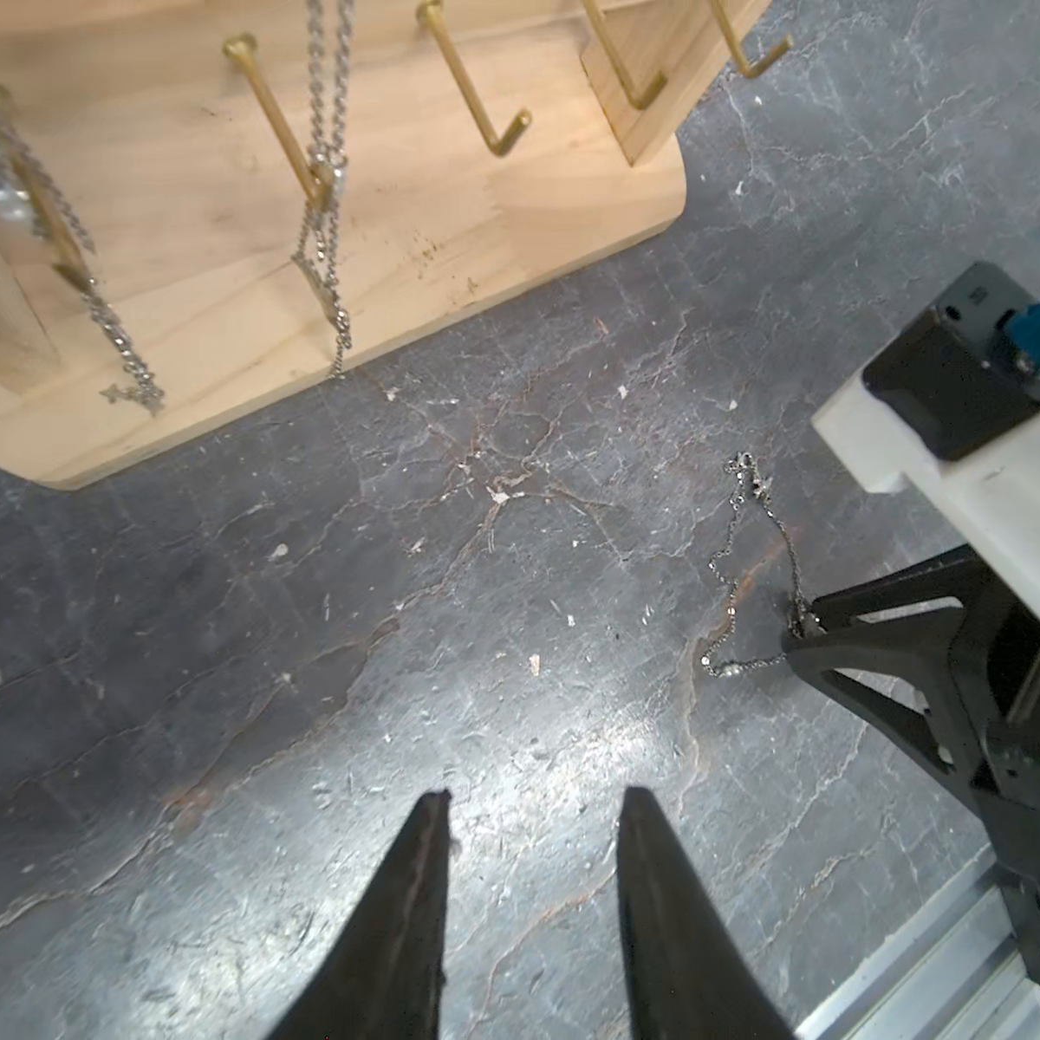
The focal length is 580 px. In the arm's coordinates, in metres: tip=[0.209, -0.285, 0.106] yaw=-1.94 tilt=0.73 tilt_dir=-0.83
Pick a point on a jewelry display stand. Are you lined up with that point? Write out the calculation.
Jewelry display stand: pixel (208, 243)
Where the gripper would land if lowered vertically: (418, 729)
Offset right in the image ≈ -0.066 m
Offset up in the image ≈ 0.131 m
Image right, in the arm's axes = (cos(yaw), sin(yaw)) = (cos(-1.94), sin(-1.94)) = (-0.361, -0.933)
Image up, in the arm's axes = (-sin(yaw), cos(yaw)) = (0.933, -0.361)
Move = offset right · image right + offset up · image up = -0.066 · (-0.361, -0.933) + 0.131 · (0.933, -0.361) = (0.146, 0.014) m
New position = tip + move = (0.209, -0.285) + (0.146, 0.014) = (0.355, -0.271) m
Distance to move = √(0.146² + 0.014²) = 0.147 m
Lined up (within 0.02 m)? 0.147 ≥ 0.02, so no
